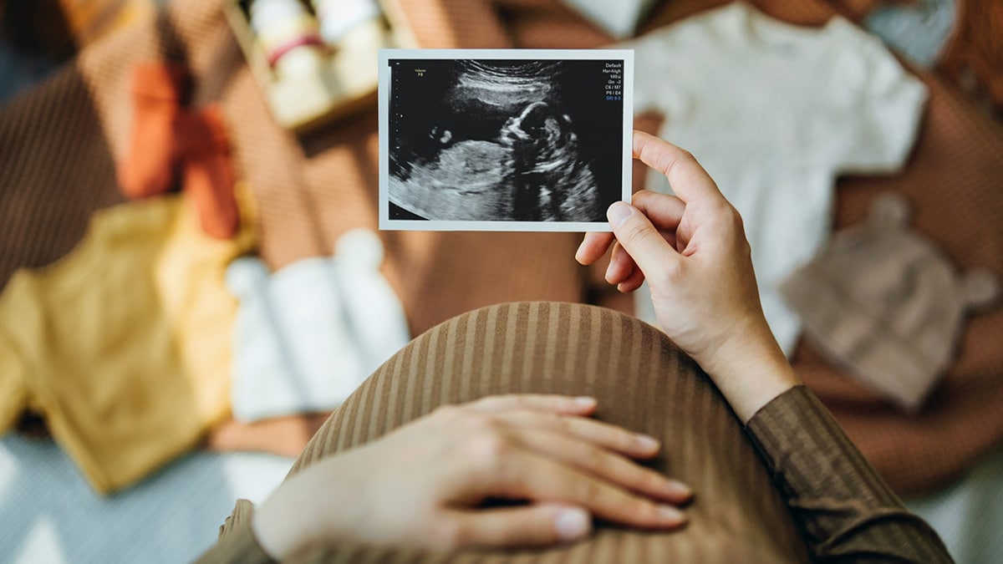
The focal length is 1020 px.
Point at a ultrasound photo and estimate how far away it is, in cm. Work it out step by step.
Position in the image: (502, 139)
Endpoints: (382, 144), (628, 133)
Size in the image = √((628 − 382)² + (144 − 133)²) = 246 px
Physical size ≈ 12.7 cm
Distance = focal length × physical size / size in the image = 1020 × 12.7 / 246 = 52.7 cm
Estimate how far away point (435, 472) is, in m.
0.42
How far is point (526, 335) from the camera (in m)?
0.50
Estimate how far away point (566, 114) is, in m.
0.52
